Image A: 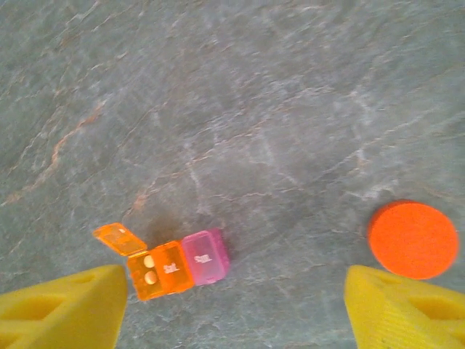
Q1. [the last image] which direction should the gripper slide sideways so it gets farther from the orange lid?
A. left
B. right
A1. A

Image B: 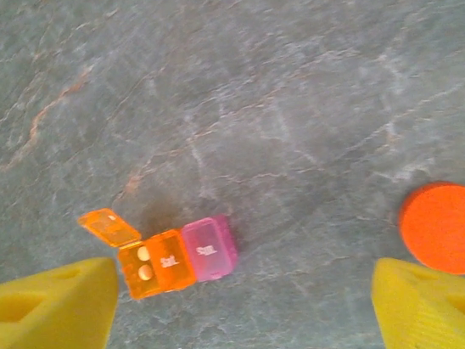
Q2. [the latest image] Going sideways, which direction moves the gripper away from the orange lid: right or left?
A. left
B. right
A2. A

